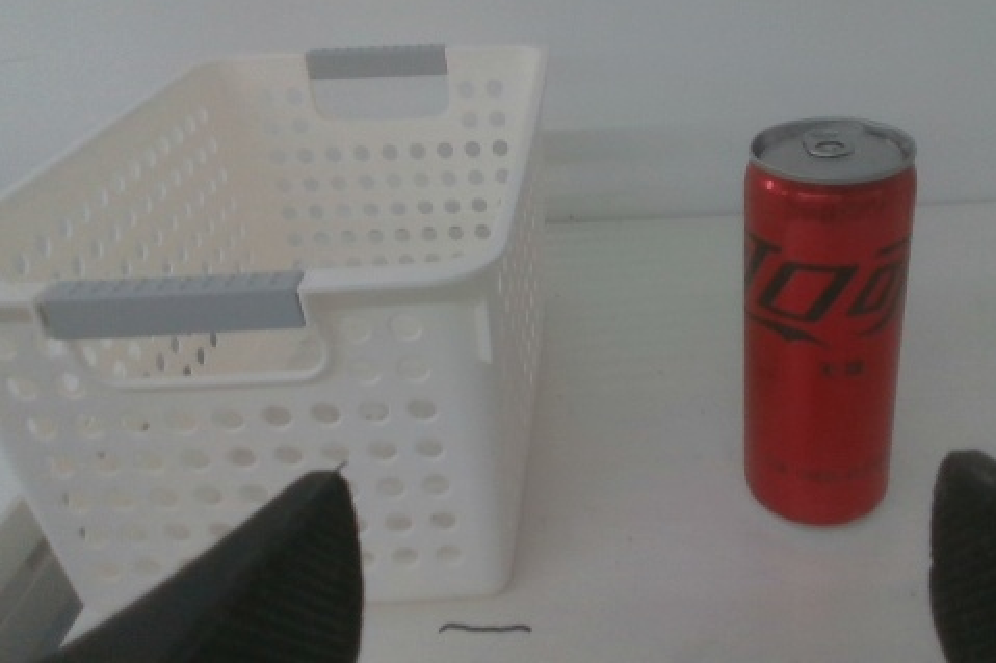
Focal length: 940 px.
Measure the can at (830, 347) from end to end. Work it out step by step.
Actual size ≈ 15.2 cm
Edges: (830, 119), (830, 524)
Size in the image = 524 - 119 = 405 px
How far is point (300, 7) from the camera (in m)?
0.567
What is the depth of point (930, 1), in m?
0.570
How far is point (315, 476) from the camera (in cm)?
11.5
